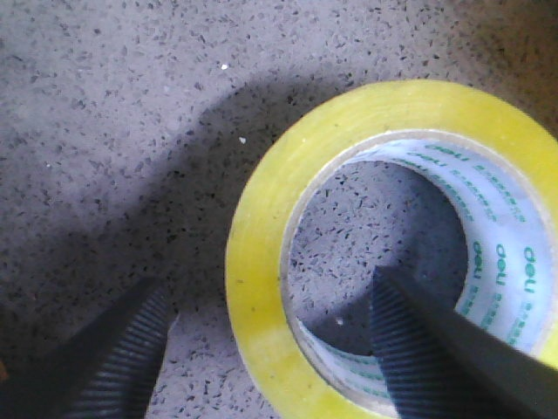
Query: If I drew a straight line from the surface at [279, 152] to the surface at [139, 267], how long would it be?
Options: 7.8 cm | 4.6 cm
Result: 7.8 cm
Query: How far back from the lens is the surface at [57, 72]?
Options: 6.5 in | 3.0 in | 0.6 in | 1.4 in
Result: 6.5 in
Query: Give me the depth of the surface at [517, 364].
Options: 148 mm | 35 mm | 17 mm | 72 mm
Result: 72 mm
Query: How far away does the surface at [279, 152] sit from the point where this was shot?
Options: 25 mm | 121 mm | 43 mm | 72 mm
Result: 121 mm
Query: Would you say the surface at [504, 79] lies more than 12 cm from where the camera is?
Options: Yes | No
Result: Yes
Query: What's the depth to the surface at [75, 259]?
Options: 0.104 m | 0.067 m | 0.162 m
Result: 0.162 m
